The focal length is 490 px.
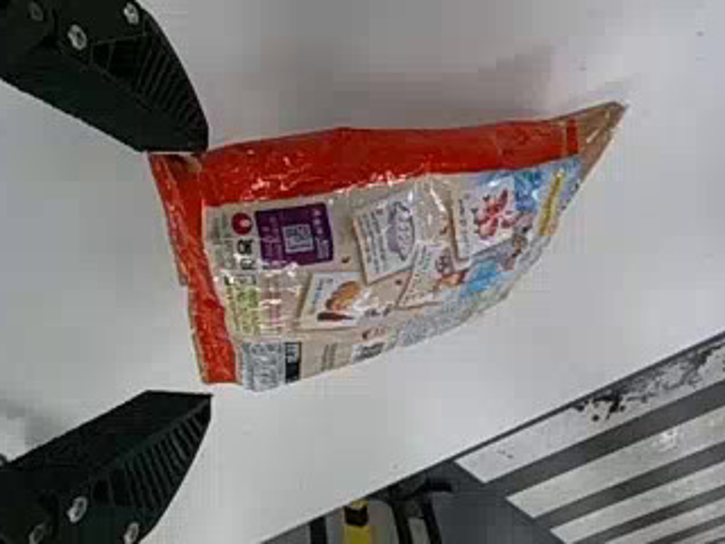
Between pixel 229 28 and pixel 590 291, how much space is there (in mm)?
320

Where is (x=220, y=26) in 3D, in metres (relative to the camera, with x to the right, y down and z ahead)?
(-0.079, -0.138, 0.278)

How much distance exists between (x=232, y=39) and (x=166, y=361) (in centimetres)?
22.4

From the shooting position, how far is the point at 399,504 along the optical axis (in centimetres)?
224.4

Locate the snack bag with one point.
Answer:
(386, 239)

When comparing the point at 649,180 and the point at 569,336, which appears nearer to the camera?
the point at 649,180

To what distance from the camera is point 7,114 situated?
0.923 feet

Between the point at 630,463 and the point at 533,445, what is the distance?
0.88m

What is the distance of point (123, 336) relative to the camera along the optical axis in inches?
13.45

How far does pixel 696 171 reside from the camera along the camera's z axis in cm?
32.1

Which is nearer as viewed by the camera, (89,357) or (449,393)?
(89,357)

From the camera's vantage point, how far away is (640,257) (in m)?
0.37

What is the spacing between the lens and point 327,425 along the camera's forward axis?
0.46 meters

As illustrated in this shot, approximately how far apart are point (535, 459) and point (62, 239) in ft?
8.65

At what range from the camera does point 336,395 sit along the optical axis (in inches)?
16.82

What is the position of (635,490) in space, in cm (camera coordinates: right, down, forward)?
(181.2, 145.3, 316.4)

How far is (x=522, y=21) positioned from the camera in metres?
0.28

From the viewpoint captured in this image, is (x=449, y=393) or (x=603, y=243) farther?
(x=449, y=393)
